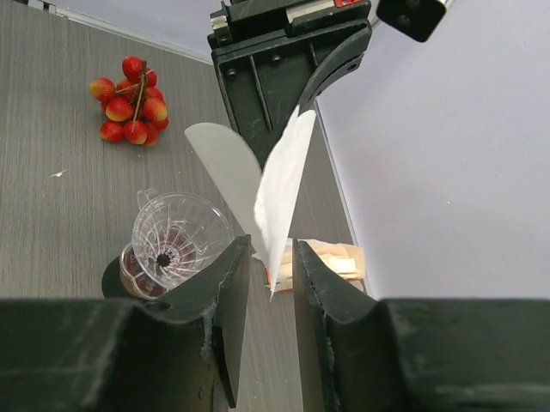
Point (x=15, y=60) sits 20.5 in from the camera.
Depth-wise, of point (x=436, y=384) and point (x=28, y=142), the nearer is point (x=436, y=384).
The straight-line distance between point (x=88, y=217) and point (x=329, y=301) is 19.8 in.
The depth of point (x=339, y=387) is 2.4 in.
Measured from the camera, the closer of point (x=43, y=118) and point (x=329, y=301) is point (x=329, y=301).
Point (x=88, y=217) is at a depth of 19.3 in.
